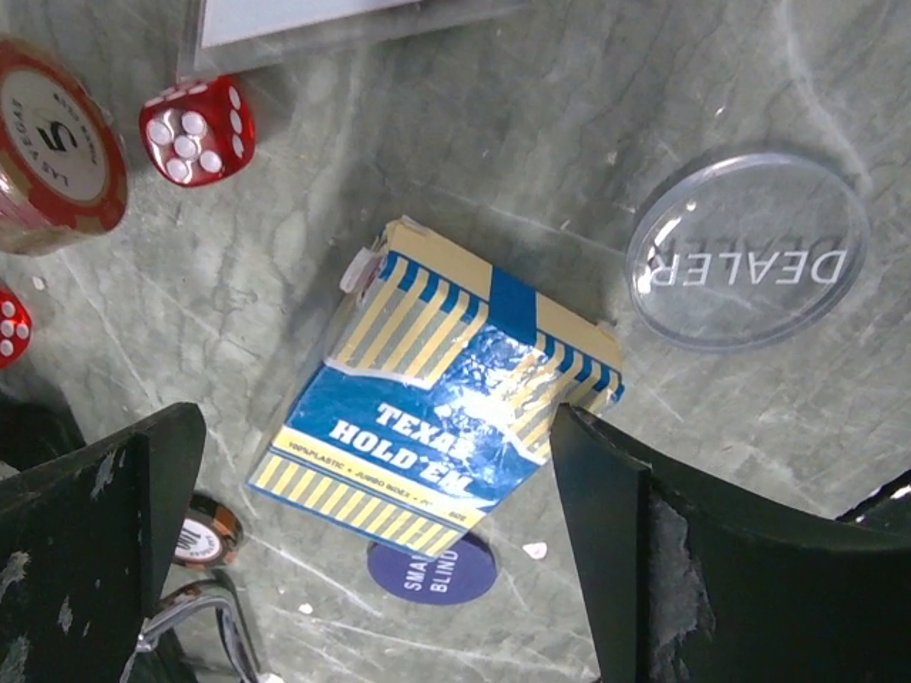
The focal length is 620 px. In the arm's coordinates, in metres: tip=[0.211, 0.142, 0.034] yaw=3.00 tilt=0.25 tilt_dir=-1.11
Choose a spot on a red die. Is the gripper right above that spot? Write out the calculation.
Red die: pixel (195, 121)
Going straight down, the gripper lands at: (380, 401)
Error right in the picture ≈ -0.035 m
Error up in the picture ≈ 0.066 m
Picture right, in the arm's axes = (cos(yaw), sin(yaw)) = (cos(3.00), sin(3.00)) = (-0.990, 0.141)
Picture up, in the arm's axes = (-sin(yaw), cos(yaw)) = (-0.141, -0.990)
Move = error right × picture right + error up × picture up = -0.035 × (-0.990, 0.141) + 0.066 × (-0.141, -0.990) = (0.025, -0.070) m
Target = tip + move = (0.211, 0.142) + (0.025, -0.070) = (0.236, 0.072) m
Length of the move = √(0.025² + (-0.070)²) = 0.074 m
Lined up (within 0.02 m)? 0.074 ≥ 0.02, so no
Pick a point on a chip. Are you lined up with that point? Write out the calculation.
Chip: pixel (211, 530)
Going straight down, the gripper lands at: (380, 401)
Error right in the picture ≈ -0.067 m
Error up in the picture ≈ -0.085 m
Picture right, in the arm's axes = (cos(yaw), sin(yaw)) = (cos(3.00), sin(3.00)) = (-0.990, 0.141)
Picture up, in the arm's axes = (-sin(yaw), cos(yaw)) = (-0.141, -0.990)
Move = error right × picture right + error up × picture up = -0.067 × (-0.990, 0.141) + (-0.085) × (-0.141, -0.990) = (0.078, 0.075) m
Target = tip + move = (0.211, 0.142) + (0.078, 0.075) = (0.289, 0.217) m
Length of the move = √(0.078² + 0.075²) = 0.108 m
Lined up (within 0.02 m)? 0.108 ≥ 0.02, so no
